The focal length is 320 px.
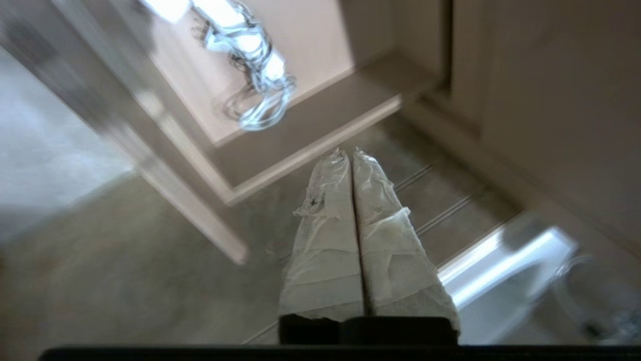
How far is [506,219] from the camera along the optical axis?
18.69 inches

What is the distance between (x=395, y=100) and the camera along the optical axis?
1.647 feet

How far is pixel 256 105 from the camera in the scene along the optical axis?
0.511 m

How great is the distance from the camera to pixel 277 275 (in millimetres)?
508

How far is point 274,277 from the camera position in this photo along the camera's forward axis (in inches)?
19.97

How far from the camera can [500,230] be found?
1.550 ft
